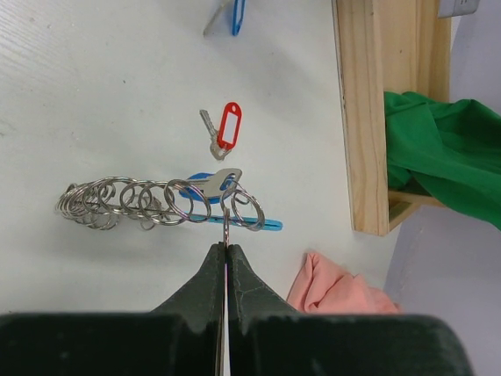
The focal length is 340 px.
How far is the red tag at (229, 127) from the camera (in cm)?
35.5
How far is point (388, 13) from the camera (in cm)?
49.3
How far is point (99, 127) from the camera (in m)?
0.266
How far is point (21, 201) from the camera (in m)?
0.240
